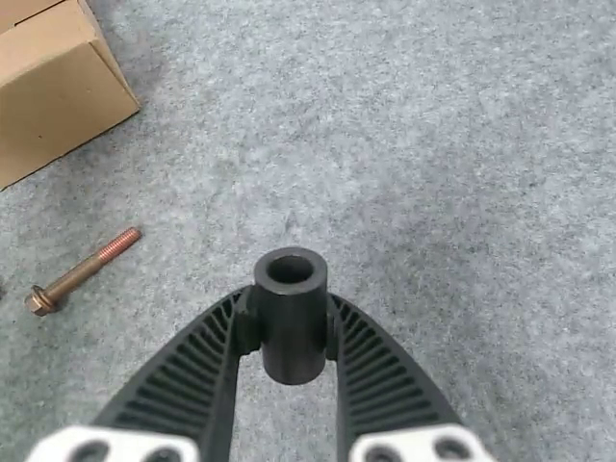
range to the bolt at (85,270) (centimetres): 27
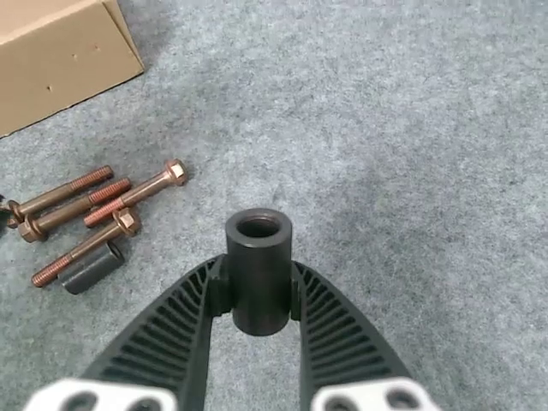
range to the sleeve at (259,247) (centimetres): 11
